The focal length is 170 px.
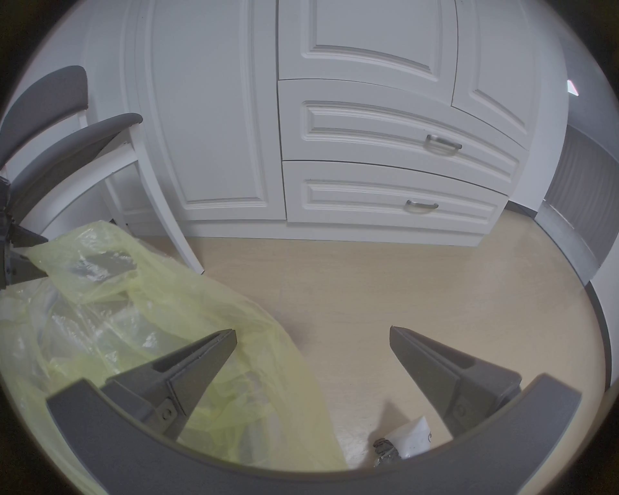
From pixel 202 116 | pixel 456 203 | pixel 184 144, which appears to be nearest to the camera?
pixel 202 116

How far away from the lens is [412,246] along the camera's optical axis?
1.767ft

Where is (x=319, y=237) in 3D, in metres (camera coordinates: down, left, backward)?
(-0.033, -0.035, -0.549)

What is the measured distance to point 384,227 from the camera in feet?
1.647

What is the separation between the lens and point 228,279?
0.441 m

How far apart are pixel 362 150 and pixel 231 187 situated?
35.4cm

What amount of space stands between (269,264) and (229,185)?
0.253m

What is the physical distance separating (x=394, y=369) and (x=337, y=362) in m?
0.121

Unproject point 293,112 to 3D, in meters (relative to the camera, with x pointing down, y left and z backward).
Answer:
(-0.289, 0.033, -0.297)

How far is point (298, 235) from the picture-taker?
21.52 inches

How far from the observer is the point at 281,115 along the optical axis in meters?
0.303

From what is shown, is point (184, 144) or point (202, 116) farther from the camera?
point (184, 144)

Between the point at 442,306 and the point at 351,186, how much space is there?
410 millimetres

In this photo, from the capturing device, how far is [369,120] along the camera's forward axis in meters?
0.296

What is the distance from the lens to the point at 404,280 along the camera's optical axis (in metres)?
0.438

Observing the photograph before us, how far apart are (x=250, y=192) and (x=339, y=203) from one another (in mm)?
248

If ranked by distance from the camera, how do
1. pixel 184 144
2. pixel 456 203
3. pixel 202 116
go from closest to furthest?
pixel 202 116
pixel 184 144
pixel 456 203

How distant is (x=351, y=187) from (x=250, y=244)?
1.201 feet

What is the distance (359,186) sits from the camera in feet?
1.349

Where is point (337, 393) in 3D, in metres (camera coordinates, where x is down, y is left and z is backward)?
(0.272, -0.052, -0.247)

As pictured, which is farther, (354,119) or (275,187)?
(275,187)

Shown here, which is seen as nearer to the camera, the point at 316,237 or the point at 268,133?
the point at 268,133

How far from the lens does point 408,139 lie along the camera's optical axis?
31.1 centimetres
